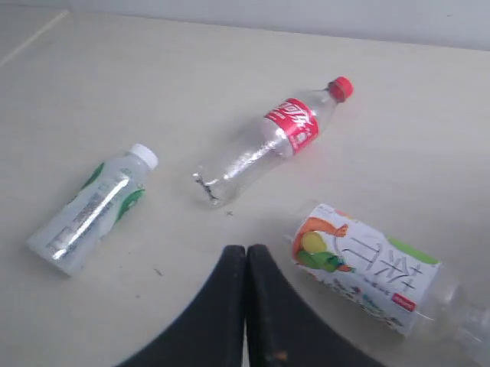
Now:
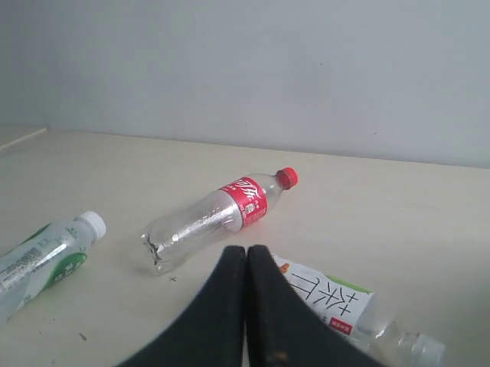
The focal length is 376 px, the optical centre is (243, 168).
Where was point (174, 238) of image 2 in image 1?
[224, 177]
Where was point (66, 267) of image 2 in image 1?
[128, 205]
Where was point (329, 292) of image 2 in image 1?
[392, 263]
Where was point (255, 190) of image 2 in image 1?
[305, 117]
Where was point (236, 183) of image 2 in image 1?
[285, 109]
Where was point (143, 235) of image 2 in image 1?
[195, 174]
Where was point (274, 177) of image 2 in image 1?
[325, 90]
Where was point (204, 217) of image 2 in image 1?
[252, 152]
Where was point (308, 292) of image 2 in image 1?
[370, 261]
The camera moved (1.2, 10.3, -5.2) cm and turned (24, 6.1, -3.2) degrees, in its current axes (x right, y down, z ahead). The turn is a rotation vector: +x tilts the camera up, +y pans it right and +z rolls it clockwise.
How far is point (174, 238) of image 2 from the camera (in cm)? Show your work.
Same point in image 1: (224, 177)
Lens distortion: small
Without the rotation = (224, 177) rotated by (-24, -6.1, 3.2) degrees = (173, 345)
Shift in y = 345 - 238 = 107 px
Pixels from centre = 345 - 168 = 177 px
Depth = (focal length * move down - pixels from centre * move ahead) / shift = (376 * 10.3 - 177 * (-5.2)) / 107 = (3872.8 - (-920.4)) / 107 = 4793.2 / 107 = 44.8 cm
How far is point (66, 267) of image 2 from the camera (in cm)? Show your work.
Same point in image 1: (128, 205)
Lens distortion: small
Without the rotation = (128, 205) rotated by (-24, -6.1, 3.2) degrees = (54, 378)
Shift in y = 378 - 267 = 111 px
Pixels from centre = 378 - 168 = 210 px
Depth = (focal length * move down - pixels from centre * move ahead) / shift = (376 * 10.3 - 210 * (-5.2)) / 111 = (3872.8 - (-1092)) / 111 = 4964.8 / 111 = 44.7 cm
